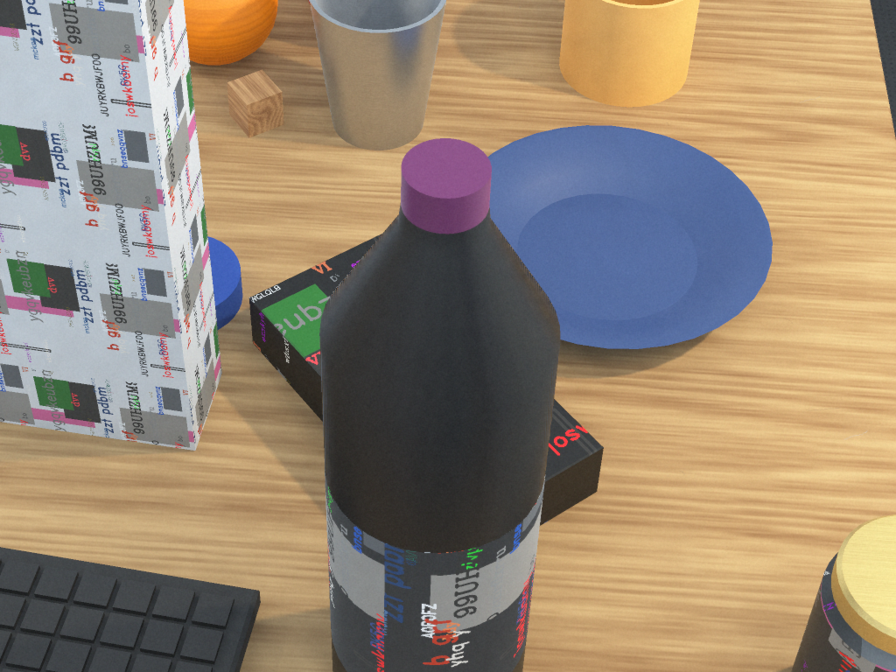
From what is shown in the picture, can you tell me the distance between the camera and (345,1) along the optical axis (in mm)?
1022

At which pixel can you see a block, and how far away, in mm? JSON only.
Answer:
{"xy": [255, 103], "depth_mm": 1024}

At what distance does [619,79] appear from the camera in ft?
3.463

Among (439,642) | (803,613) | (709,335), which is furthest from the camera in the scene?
(709,335)

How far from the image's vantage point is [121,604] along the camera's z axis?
786 mm

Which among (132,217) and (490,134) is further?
(490,134)

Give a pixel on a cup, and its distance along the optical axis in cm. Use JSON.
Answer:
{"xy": [378, 66], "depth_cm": 97.8}

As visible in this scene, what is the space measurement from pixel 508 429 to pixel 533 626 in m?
0.230

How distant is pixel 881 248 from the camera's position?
0.989 meters

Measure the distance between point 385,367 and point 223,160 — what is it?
1.543ft

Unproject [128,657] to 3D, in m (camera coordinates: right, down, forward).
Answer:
(-0.145, 0.146, 0.767)

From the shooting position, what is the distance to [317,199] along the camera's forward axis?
3.294 feet

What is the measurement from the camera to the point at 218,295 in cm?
92.1

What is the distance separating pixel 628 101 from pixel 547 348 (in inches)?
19.53

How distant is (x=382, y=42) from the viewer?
37.87 inches

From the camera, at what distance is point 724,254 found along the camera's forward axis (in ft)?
3.173

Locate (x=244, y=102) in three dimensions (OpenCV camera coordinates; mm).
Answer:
(-123, -141, 1023)

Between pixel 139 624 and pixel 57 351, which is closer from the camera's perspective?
pixel 139 624

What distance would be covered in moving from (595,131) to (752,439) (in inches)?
9.14
